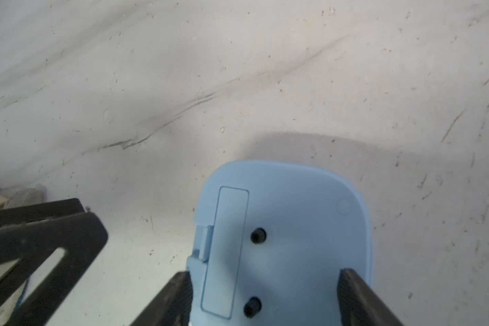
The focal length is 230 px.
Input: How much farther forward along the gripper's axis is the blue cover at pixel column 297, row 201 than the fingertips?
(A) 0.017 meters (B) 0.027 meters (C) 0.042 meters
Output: B
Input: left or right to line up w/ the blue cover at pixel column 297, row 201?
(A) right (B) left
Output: A
